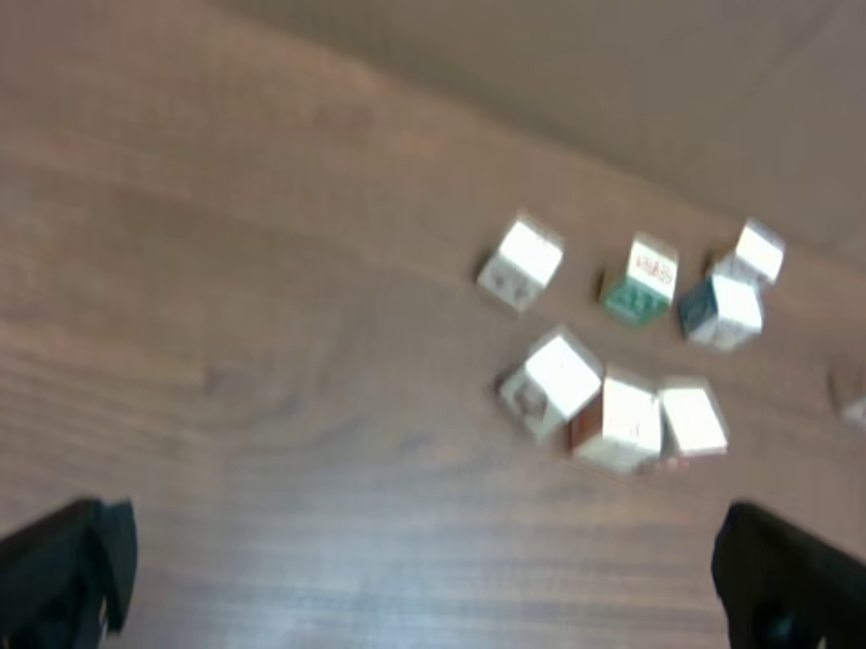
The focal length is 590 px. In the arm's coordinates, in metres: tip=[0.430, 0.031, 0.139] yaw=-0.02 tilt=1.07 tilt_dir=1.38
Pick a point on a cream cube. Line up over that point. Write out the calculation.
Cream cube: pixel (518, 271)
Spot straight below the gripper: (277, 628)
Error right in the image: about 0.098 m
Error up in the image: about 0.165 m
Image right, in the arm's axes = (cos(yaw), sin(yaw)) = (cos(-0.02), sin(-0.02)) = (1.000, -0.020)
Image up, in the arm's axes = (-sin(yaw), cos(yaw)) = (0.020, 1.000)
Move = error right * image right + error up * image up = 0.098 * (1.000, -0.020) + 0.165 * (0.020, 1.000) = (0.101, 0.163) m
Goal = tip + move = (0.430, 0.031) + (0.101, 0.163) = (0.531, 0.194) m
Length of the move = sqrt(0.101^2 + 0.163^2) = 0.192 m
Lined up before moving (within 0.02 m)? 0.192 >= 0.02, so no
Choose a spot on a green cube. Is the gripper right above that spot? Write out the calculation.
Green cube: pixel (639, 285)
Spot straight below the gripper: (277, 628)
Error right in the image: about 0.172 m
Error up in the image: about 0.174 m
Image right, in the arm's axes = (cos(yaw), sin(yaw)) = (cos(-0.02), sin(-0.02)) = (1.000, -0.020)
Image up, in the arm's axes = (-sin(yaw), cos(yaw)) = (0.020, 1.000)
Move = error right * image right + error up * image up = 0.172 * (1.000, -0.020) + 0.174 * (0.020, 1.000) = (0.175, 0.171) m
Goal = tip + move = (0.430, 0.031) + (0.175, 0.171) = (0.605, 0.202) m
Length of the move = sqrt(0.175^2 + 0.171^2) = 0.245 m
Lined up (within 0.02 m)? 0.245 >= 0.02, so no
